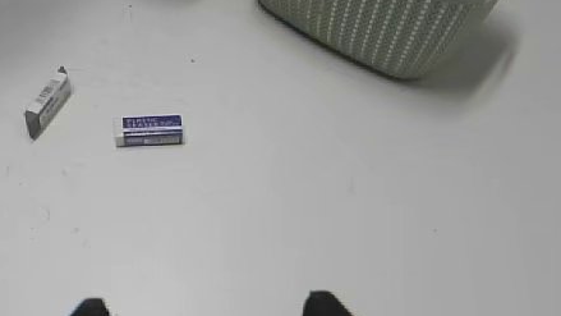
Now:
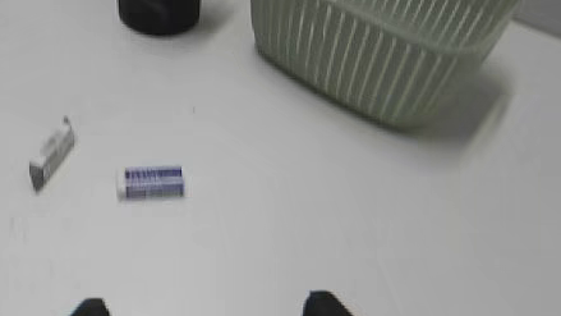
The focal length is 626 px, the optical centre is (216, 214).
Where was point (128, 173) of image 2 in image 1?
[126, 122]
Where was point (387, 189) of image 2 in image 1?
[390, 141]
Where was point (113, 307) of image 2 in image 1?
[110, 255]
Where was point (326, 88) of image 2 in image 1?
[328, 40]
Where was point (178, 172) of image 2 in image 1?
[177, 121]
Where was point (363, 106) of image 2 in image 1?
[366, 57]
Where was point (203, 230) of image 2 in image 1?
[202, 180]
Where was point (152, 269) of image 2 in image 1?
[150, 218]
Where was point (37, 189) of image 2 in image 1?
[33, 137]
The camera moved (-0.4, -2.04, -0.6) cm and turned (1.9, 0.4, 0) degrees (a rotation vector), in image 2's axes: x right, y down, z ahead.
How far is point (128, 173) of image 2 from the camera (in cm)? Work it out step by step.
Same point in image 1: (126, 122)
Lens distortion: small
Corrected for the turn = (126, 122) rotated by (-1.9, -0.4, 0) degrees = (122, 143)
Parallax in y = 143 - 173 = -30 px
Pixels from centre = 143 - 214 = -71 px
Depth = (focal length * move down - pixels from centre * move ahead) / parallax = (626 * (-2.04) - (-71) * (-0.6)) / (-30) = (-1277.04 - 42.6) / (-30) = -1319.64 / (-30) = 44.0 cm
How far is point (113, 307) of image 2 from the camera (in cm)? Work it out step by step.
Same point in image 1: (110, 255)
Lens distortion: small
Corrected for the turn = (110, 255) rotated by (-1.9, -0.4, 0) degrees = (105, 276)
Parallax in y = 276 - 307 = -31 px
Pixels from centre = 276 - 214 = 62 px
Depth = (focal length * move down - pixels from centre * move ahead) / parallax = (626 * (-2.04) - 62 * (-0.6)) / (-31) = (-1277.04 - (-37.2)) / (-31) = -1239.84 / (-31) = 40.0 cm
